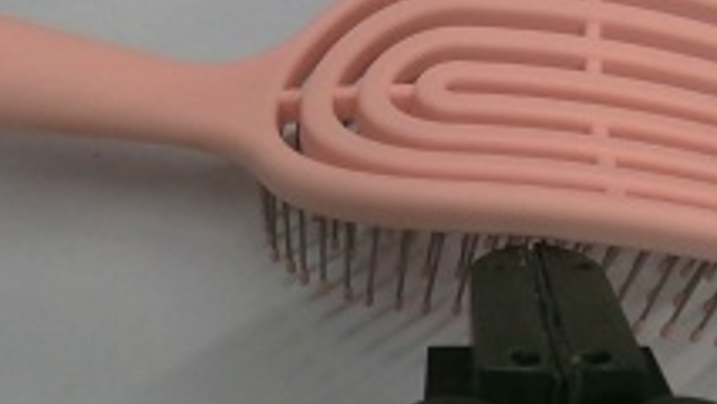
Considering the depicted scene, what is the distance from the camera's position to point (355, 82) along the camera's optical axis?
11.6 cm

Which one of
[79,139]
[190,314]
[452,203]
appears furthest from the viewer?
[79,139]

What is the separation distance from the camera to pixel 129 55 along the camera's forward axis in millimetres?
136

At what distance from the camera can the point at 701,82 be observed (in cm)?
12.1

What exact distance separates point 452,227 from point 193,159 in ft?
0.25

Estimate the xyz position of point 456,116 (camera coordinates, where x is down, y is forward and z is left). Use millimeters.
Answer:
(-12, 105, -14)

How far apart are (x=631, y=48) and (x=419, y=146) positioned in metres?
0.05

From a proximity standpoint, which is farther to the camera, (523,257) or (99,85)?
(99,85)

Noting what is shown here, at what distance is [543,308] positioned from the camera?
0.290 feet

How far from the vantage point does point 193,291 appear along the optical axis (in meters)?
0.14

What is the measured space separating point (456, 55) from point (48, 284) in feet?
0.28

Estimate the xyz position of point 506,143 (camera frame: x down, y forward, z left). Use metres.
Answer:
(-0.008, 0.101, -0.021)

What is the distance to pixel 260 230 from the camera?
0.15m

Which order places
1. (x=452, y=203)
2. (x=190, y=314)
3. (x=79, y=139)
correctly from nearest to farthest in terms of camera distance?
(x=452, y=203), (x=190, y=314), (x=79, y=139)

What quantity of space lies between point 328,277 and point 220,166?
0.04m

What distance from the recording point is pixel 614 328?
0.264 feet

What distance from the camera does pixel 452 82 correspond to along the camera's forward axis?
0.11 meters

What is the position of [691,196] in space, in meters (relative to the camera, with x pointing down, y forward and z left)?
(-0.001, 0.097, -0.046)

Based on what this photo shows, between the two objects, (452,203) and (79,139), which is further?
(79,139)

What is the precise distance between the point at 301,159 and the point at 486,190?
25mm

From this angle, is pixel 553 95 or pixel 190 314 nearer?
pixel 553 95

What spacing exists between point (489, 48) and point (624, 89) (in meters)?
0.02

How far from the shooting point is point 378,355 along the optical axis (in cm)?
13.3
